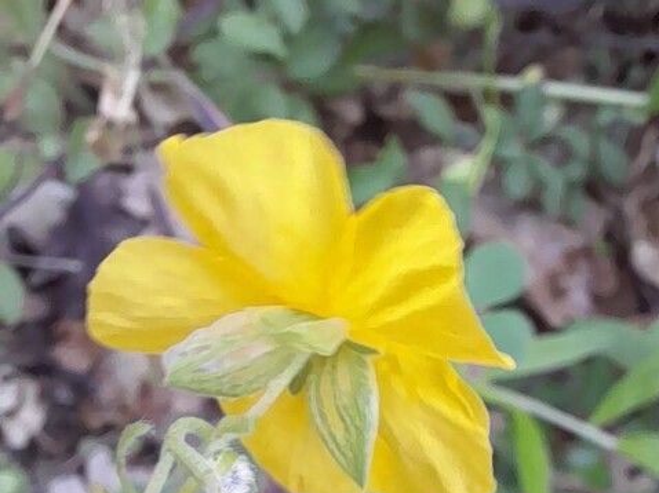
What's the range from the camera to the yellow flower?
10.2 cm

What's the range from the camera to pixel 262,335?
10.0 cm

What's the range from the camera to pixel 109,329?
10.6 cm

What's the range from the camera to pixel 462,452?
10.4 cm

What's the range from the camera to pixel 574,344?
15.2 cm

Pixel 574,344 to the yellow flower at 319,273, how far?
5.4 cm

